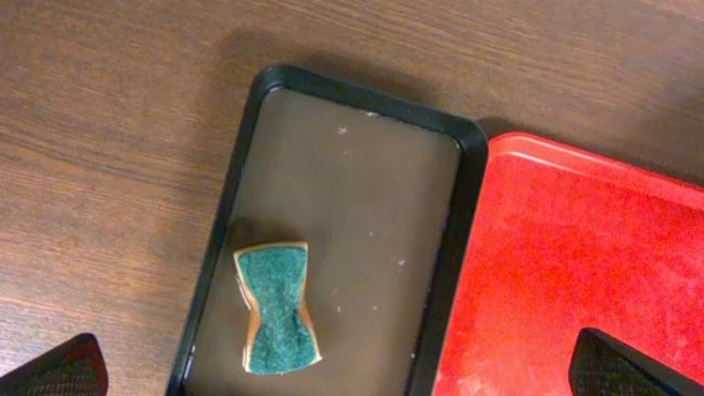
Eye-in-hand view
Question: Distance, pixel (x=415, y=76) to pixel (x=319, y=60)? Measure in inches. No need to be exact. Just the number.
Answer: 3

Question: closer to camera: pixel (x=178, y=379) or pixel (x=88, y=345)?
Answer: pixel (x=88, y=345)

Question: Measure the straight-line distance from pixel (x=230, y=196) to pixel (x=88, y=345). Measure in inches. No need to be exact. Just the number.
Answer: 11

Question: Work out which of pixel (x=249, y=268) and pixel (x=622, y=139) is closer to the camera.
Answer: pixel (x=249, y=268)

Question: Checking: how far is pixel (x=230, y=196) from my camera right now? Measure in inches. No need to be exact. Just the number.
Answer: 14

